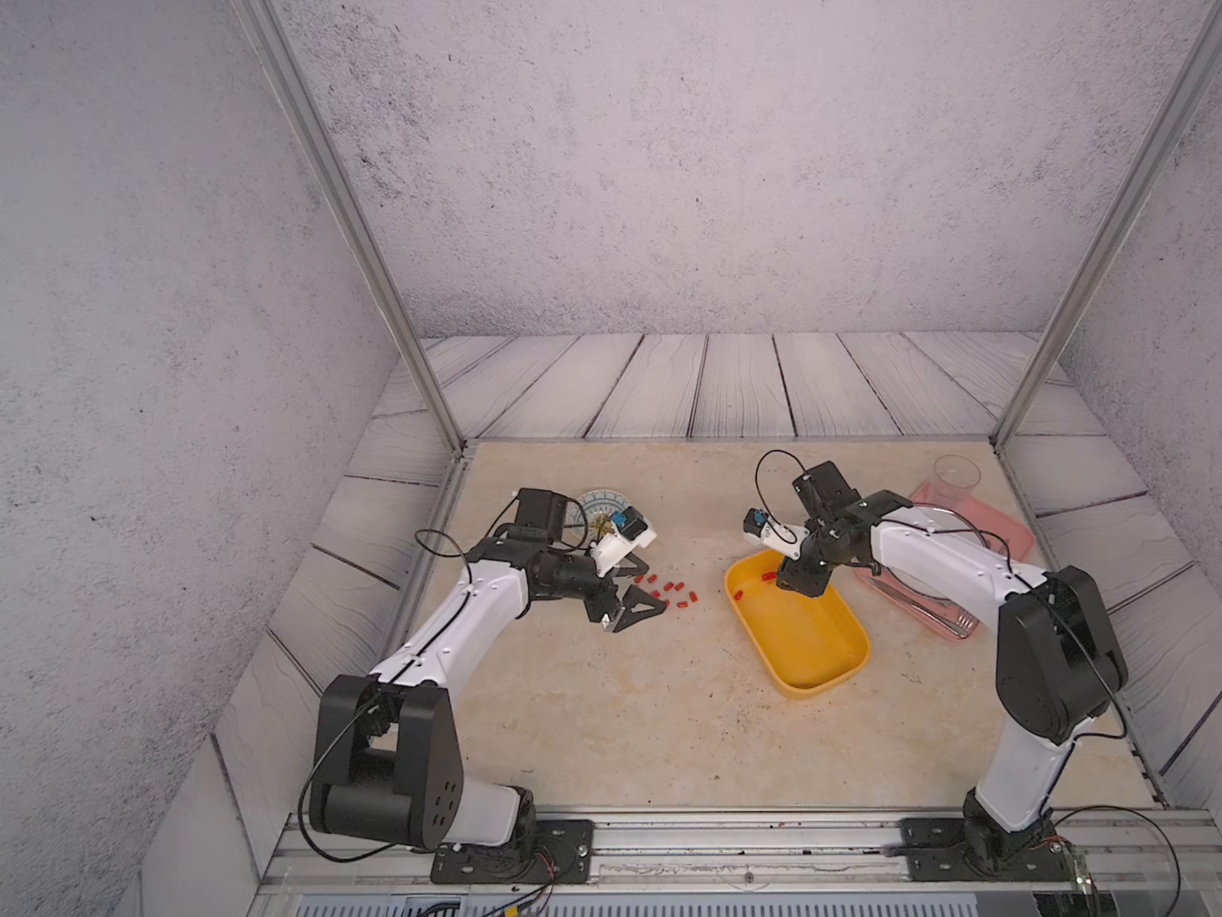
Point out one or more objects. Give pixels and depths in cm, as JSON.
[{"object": "clear plastic cup", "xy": [957, 477], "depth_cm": 110.3}]
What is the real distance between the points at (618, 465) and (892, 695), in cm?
66.8
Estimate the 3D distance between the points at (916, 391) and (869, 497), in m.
0.579
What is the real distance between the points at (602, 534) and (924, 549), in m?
0.380
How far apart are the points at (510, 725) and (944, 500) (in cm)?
84.7
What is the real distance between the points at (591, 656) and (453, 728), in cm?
48.5
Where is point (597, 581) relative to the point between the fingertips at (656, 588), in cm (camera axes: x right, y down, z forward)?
-7.0, -2.4, -7.6
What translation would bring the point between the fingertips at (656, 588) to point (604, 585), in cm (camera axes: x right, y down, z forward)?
-6.0, -2.0, -8.7
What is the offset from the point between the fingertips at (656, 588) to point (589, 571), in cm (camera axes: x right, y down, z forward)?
-8.1, -3.7, -7.8
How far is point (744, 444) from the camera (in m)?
1.238
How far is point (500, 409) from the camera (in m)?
1.212
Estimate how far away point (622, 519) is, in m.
0.728
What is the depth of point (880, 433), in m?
1.268
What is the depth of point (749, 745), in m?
0.840
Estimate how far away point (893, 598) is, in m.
0.973
